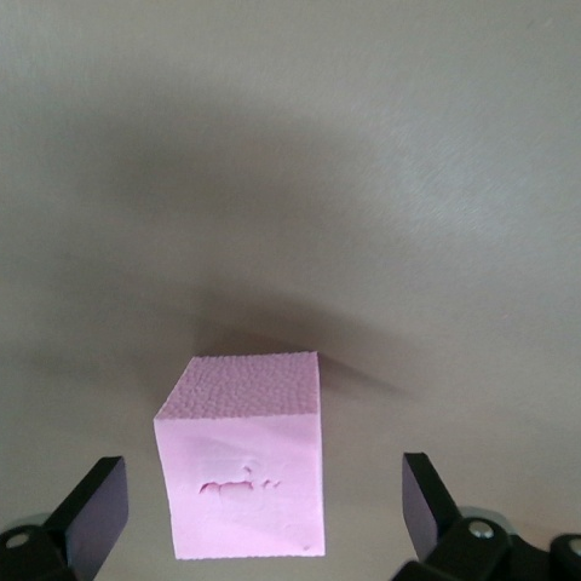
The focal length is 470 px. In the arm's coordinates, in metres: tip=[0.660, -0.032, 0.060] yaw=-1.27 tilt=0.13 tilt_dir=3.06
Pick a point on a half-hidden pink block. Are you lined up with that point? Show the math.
Half-hidden pink block: at (237, 424)
Spot straight below the gripper: (265, 462)
Offset right in the picture ≈ -0.008 m
Offset up in the picture ≈ 0.018 m
Picture right, in the arm's axes = (cos(yaw), sin(yaw)) = (cos(-1.27), sin(-1.27)) = (0.296, -0.955)
Picture up, in the arm's axes = (-sin(yaw), cos(yaw)) = (0.955, 0.296)
Move = offset right × picture right + offset up × picture up = -0.008 × (0.296, -0.955) + 0.018 × (0.955, 0.296) = (0.015, 0.013) m
Target = tip + move = (0.660, -0.032) + (0.015, 0.013) = (0.675, -0.019) m
Distance to move = √(0.015² + 0.013²) = 0.01985 m
Lined up (within 0.02 m)? 0.01985 < 0.02, so yes
